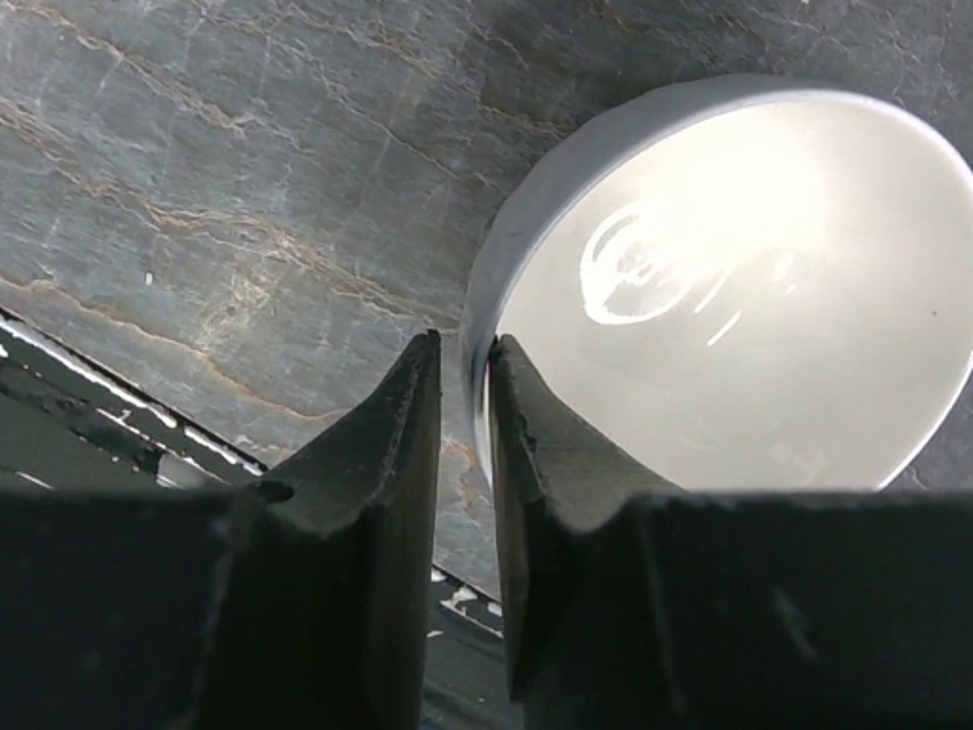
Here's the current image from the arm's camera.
[INFO] TCP lateral offset to the white bowl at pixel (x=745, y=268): 75 millimeters right
[INFO] the white bowl along-axis offset from the jaw tips: 44 millimeters
